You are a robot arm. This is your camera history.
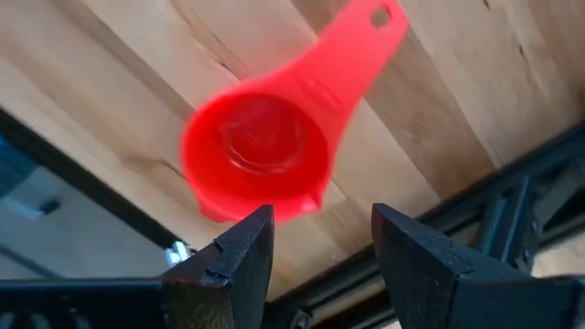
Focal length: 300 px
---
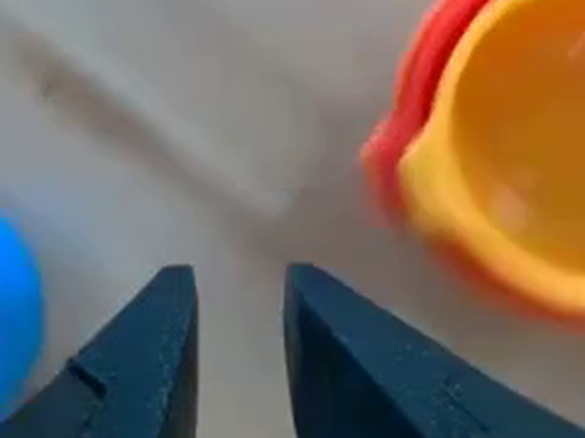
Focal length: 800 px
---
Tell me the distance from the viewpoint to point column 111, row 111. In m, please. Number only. 0.242
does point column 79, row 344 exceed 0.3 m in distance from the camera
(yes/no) No.
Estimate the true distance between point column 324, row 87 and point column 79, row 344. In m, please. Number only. 0.111
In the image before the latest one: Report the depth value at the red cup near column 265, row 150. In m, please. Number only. 0.176
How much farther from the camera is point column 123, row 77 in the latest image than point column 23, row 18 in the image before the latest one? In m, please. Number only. 0.074
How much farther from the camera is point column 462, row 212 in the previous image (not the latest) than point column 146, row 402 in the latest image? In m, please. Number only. 0.146
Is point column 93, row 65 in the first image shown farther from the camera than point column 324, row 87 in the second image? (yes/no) No.
